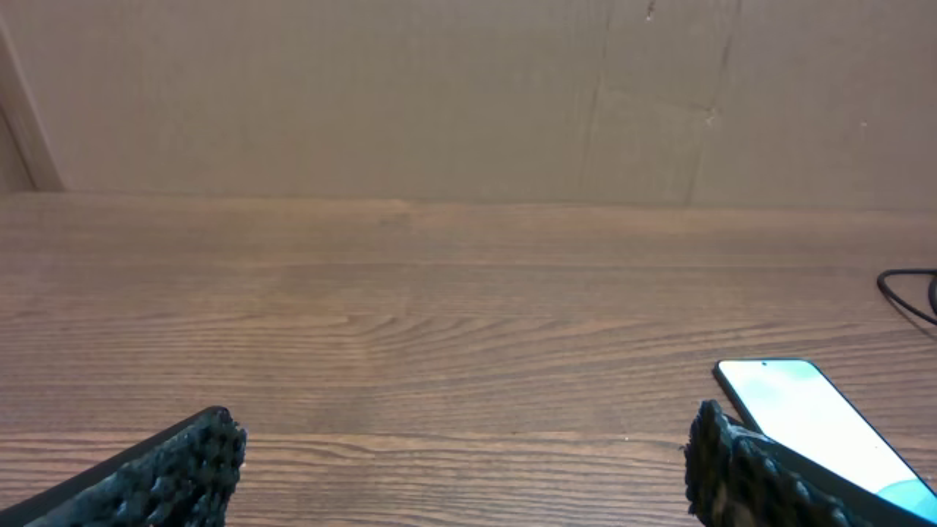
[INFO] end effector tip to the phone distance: 32.4 centimeters
